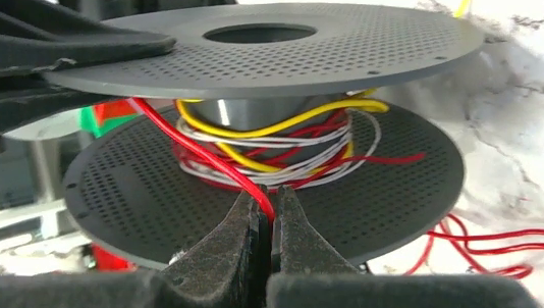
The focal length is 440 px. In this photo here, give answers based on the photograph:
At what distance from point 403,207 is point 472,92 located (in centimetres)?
10.1

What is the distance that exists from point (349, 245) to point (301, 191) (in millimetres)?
39

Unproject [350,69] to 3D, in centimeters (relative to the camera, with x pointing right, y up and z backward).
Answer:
(2.4, 2.6, -13.5)

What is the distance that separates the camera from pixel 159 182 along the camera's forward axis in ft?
0.667

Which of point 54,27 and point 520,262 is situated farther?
point 520,262

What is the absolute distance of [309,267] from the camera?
0.081 m

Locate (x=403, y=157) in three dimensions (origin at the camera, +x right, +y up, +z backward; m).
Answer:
(0.062, -0.002, -0.205)

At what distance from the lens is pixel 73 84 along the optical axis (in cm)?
14.1

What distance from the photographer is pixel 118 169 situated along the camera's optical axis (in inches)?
8.41

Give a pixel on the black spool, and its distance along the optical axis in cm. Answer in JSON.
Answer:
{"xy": [344, 43], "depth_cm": 16.5}

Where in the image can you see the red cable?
(201, 152)

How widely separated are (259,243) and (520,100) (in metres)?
0.177

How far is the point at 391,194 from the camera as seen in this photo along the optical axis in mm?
182

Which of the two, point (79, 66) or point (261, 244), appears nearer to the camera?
point (261, 244)

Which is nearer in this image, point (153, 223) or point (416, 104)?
point (153, 223)

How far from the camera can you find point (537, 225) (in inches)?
8.72

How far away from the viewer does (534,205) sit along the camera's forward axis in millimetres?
220

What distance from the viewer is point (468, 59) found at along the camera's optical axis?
0.151 m

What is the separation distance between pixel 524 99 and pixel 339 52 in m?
0.117
